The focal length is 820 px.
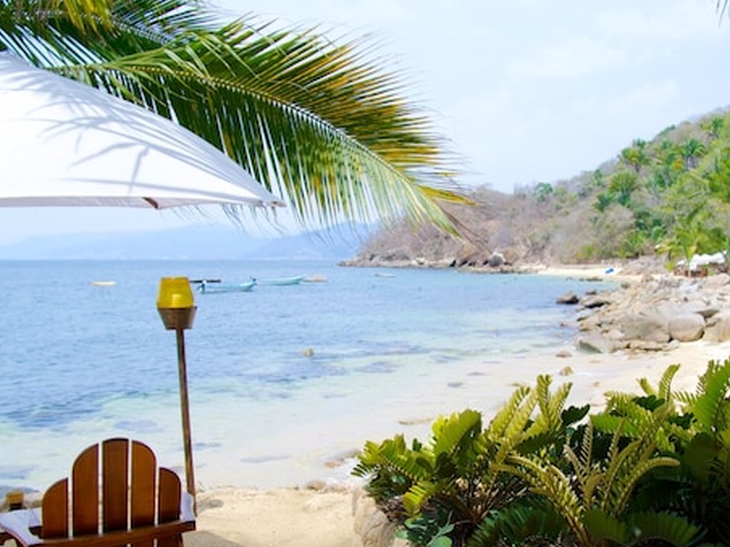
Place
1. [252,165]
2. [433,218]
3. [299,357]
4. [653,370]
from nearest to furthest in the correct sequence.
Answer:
[433,218], [252,165], [653,370], [299,357]

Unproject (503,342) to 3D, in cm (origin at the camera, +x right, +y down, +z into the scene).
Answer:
(376, 190, 2180)

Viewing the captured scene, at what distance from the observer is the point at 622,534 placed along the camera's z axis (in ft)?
9.73

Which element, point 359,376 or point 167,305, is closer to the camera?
point 167,305

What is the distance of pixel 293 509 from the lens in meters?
5.30

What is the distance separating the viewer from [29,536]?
2.84m

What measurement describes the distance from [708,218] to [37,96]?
47.7 m

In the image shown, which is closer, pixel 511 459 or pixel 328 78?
pixel 511 459

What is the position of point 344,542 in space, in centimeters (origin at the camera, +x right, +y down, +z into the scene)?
(-10, 147, 439)

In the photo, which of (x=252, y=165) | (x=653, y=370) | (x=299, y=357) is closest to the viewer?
(x=252, y=165)

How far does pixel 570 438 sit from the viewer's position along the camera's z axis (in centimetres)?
393

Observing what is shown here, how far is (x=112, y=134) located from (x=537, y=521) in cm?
223

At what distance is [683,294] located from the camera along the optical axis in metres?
28.1

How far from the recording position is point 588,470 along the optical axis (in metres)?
3.30

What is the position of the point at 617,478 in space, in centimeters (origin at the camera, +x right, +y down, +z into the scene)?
(102, 82, 319)

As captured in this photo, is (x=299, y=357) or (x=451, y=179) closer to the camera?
(x=451, y=179)

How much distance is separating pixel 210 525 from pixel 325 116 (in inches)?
105

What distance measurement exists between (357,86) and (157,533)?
3.21 meters

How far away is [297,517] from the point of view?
5.06 m

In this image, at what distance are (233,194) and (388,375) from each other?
13.7m

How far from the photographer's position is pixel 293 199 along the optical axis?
5.36 metres

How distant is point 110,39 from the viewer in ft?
19.7

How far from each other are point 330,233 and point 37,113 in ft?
7.19
